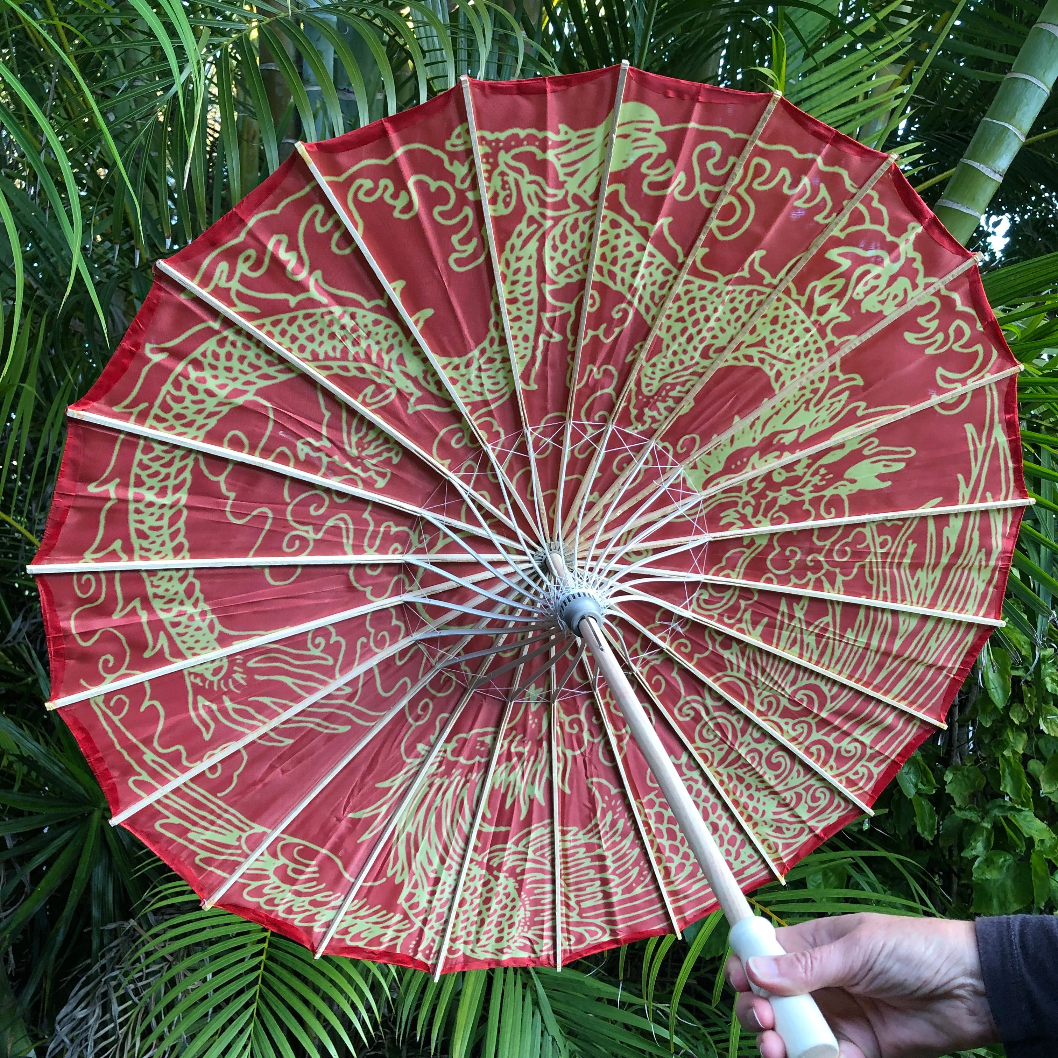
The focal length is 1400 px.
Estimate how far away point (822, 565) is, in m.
1.130
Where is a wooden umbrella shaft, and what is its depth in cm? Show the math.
Pixel: (668, 778)
Edge pixels: (585, 617), (742, 919)
Apparent size = √((742 − 585)² + (919 − 617)²) = 340 px
Real size ≈ 23.1 cm
Depth = focal length × real size / apparent size = 1400 × 23.1 / 340 = 95.1 cm
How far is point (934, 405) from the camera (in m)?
1.077
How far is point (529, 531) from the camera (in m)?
1.065
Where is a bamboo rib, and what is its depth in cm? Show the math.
Pixel: (275, 639)
Edge pixels: (47, 703), (487, 576)
Apparent size = √((487 − 47)² + (703 − 576)²) = 458 px
Real size ≈ 33.2 cm
Depth = focal length × real size / apparent size = 1400 × 33.2 / 458 = 101.5 cm
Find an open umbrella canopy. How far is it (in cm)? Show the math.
Pixel: (521, 496)
Edge pixels: (91, 763), (972, 274)
Apparent size = √((972 − 91)² + (763 − 274)²) = 1008 px
Real size ≈ 75.1 cm
Depth = focal length × real size / apparent size = 1400 × 75.1 / 1008 = 104.3 cm
